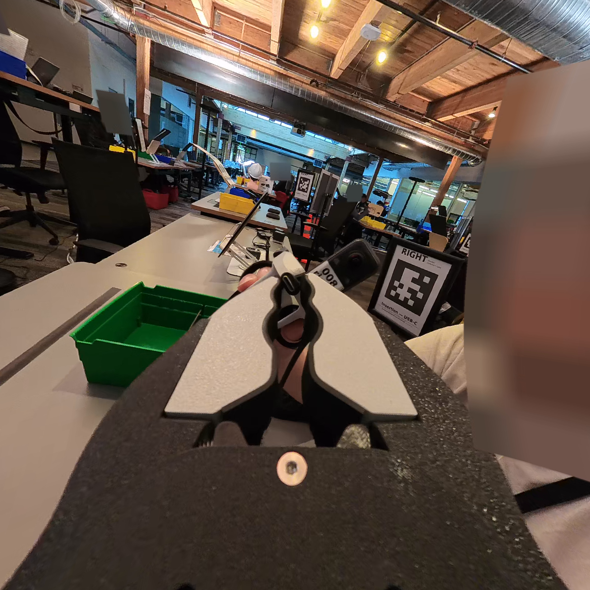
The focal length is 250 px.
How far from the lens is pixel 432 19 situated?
124.35 inches

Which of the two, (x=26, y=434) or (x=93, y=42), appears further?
(x=93, y=42)

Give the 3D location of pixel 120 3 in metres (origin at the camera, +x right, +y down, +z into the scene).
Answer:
(-2.964, -4.948, 4.207)

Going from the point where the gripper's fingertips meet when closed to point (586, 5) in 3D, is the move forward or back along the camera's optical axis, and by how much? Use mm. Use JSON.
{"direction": "forward", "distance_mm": 1608}

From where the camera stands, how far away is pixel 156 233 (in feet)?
4.115

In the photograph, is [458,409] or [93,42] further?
[93,42]

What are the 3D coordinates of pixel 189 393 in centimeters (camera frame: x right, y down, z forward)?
(-2.9, 2.7, 6.8)

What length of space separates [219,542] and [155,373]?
4.7 cm

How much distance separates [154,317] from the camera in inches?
22.68

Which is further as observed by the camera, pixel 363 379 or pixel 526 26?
pixel 526 26

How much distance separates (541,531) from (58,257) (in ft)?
9.648

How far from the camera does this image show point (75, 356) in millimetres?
452

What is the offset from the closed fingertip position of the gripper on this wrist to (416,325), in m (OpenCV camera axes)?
(0.417, 0.114, 0.701)

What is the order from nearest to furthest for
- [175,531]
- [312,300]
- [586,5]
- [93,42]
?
[175,531] < [312,300] < [586,5] < [93,42]

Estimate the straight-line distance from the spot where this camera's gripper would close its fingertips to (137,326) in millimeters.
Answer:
551

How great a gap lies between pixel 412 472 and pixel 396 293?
3.001ft

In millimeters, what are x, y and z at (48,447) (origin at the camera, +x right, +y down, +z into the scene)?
(-319, 197, 320)

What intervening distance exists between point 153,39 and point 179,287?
630.4 cm

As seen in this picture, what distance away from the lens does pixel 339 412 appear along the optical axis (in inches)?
2.78

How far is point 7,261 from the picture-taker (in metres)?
1.849

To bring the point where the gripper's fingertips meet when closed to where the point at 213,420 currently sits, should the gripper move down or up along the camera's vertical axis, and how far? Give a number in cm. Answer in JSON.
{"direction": "down", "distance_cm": 4.0}

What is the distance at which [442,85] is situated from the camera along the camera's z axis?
4693 mm

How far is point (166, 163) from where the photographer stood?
459.8cm

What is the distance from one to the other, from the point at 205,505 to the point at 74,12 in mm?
7645

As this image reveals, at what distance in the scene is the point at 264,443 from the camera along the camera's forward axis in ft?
1.324

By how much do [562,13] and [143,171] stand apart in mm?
5010

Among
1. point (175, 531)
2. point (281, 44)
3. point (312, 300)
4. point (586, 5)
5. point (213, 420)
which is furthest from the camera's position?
point (281, 44)
